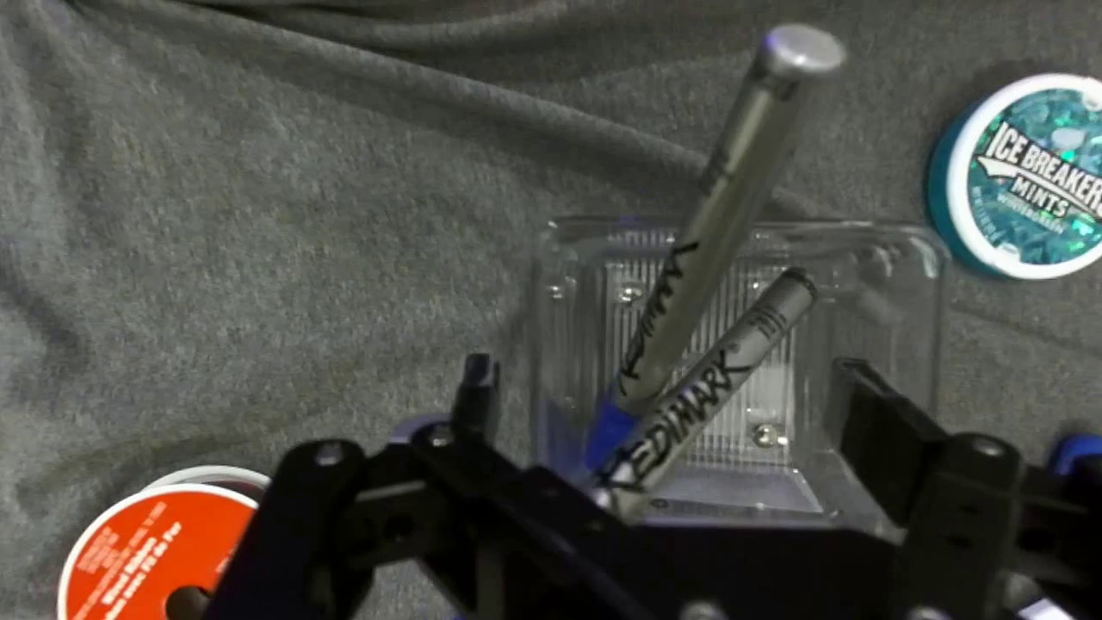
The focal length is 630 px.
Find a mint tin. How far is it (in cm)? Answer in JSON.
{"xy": [1033, 176], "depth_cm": 24.5}
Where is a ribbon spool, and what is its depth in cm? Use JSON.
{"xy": [147, 552], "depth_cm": 24.9}
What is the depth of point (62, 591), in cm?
24.9
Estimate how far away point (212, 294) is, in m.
0.253
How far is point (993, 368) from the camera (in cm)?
27.3
